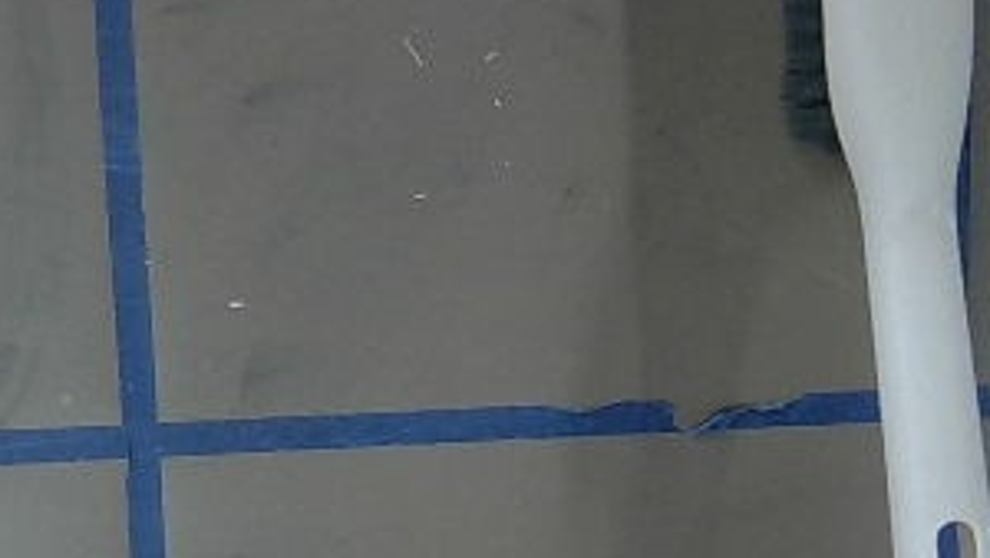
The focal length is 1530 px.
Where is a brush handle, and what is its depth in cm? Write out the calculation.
Location: (912, 252)
Edge pixels: (887, 455), (982, 447)
Span in pixels = sqrt((982 - 887)^2 + (455 - 447)^2) = 95 px
True span ≈ 2.3 cm
Depth = focal length * true span / span in pixels = 1530 * 2.3 / 95 = 37.0 cm
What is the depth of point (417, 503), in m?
0.443
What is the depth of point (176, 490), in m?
0.435
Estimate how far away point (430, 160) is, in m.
0.429
